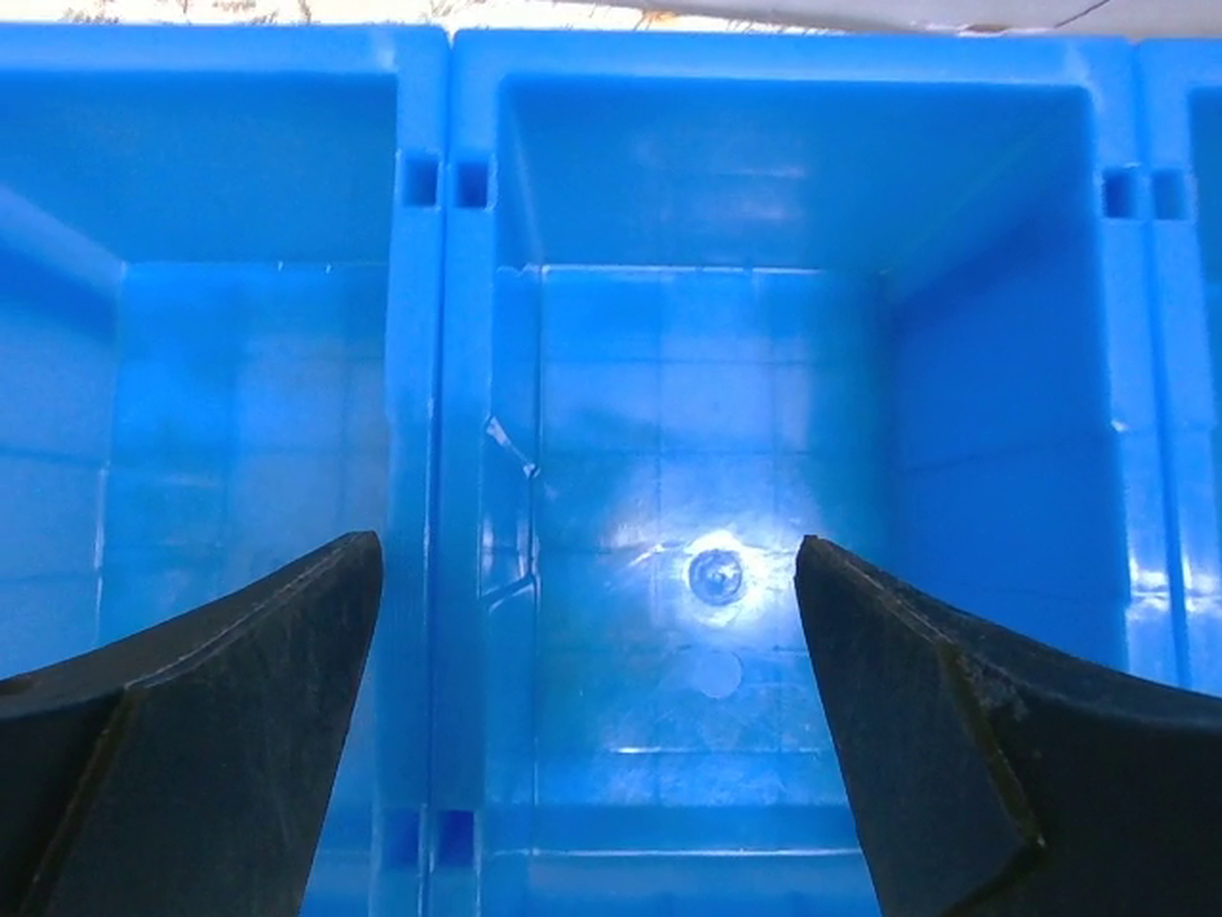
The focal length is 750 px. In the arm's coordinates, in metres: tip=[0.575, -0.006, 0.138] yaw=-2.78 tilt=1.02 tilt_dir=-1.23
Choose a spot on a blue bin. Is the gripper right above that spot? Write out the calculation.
Blue bin: at (783, 287)
Spot straight below the gripper: (583, 564)
Error right in the picture: about 0.072 m
Error up in the picture: about 0.099 m
Picture right, in the arm's axes = (cos(yaw), sin(yaw)) = (cos(-2.78), sin(-2.78)) = (-0.935, -0.354)
Picture up, in the arm's axes = (-sin(yaw), cos(yaw)) = (0.354, -0.935)
Move = error right * picture right + error up * picture up = 0.072 * (-0.935, -0.354) + 0.099 * (0.354, -0.935) = (-0.032, -0.118) m
New position = tip + move = (0.575, -0.006) + (-0.032, -0.118) = (0.543, -0.124) m
Length of the move = sqrt((-0.032)^2 + (-0.118)^2) = 0.122 m
Lined up (within 0.02 m)? 0.122 >= 0.02, so no
